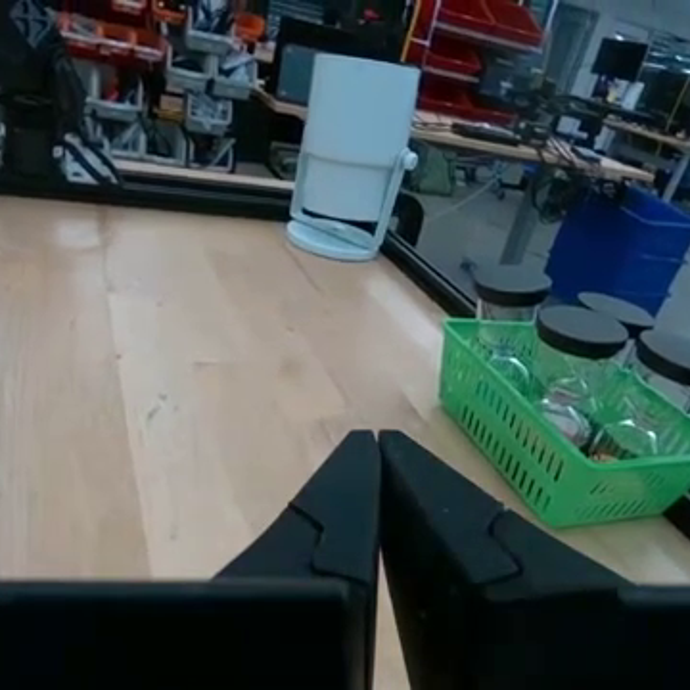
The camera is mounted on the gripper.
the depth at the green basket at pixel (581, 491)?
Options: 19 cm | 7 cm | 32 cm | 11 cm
32 cm
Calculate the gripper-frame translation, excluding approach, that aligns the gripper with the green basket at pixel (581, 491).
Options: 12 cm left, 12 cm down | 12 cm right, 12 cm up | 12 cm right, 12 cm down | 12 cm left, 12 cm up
12 cm right, 12 cm down
